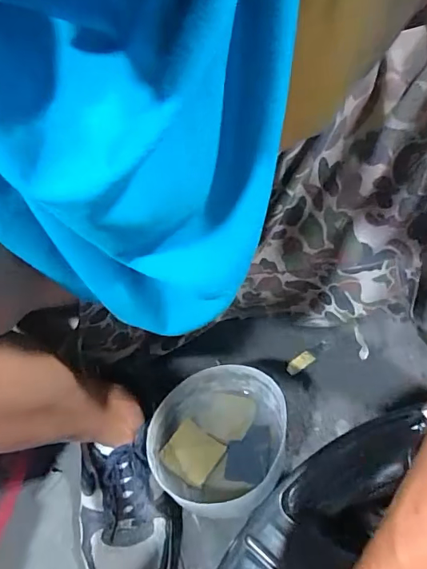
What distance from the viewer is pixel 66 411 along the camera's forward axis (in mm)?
387

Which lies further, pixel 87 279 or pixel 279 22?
pixel 87 279

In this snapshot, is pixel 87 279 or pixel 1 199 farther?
pixel 87 279

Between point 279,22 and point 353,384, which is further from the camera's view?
point 353,384

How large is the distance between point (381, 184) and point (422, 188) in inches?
1.31

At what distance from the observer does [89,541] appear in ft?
1.70

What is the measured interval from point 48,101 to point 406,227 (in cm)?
32.1

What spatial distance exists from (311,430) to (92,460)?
287 mm

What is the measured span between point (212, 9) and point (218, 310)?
18.7 centimetres

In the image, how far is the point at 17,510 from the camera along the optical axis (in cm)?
57.8

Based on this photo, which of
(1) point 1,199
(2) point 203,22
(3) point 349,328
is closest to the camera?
(2) point 203,22

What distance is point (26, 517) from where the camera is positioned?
576mm

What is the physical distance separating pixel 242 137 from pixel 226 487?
435mm

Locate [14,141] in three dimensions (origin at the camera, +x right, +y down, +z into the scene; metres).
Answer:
(-0.071, -0.051, 0.162)

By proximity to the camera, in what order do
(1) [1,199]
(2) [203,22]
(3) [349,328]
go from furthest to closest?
(3) [349,328] > (1) [1,199] > (2) [203,22]

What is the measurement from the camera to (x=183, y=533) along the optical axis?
0.55 metres

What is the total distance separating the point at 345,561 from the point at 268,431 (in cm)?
24.9

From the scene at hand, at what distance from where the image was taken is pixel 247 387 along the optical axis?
57.2 cm

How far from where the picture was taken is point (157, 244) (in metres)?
0.25

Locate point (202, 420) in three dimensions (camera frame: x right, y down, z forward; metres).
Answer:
(-0.014, 0.177, 0.588)

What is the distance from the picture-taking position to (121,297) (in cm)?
29.1

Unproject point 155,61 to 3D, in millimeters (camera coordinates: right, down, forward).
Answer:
(-22, -86, 175)

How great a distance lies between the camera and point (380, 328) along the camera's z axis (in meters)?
0.70
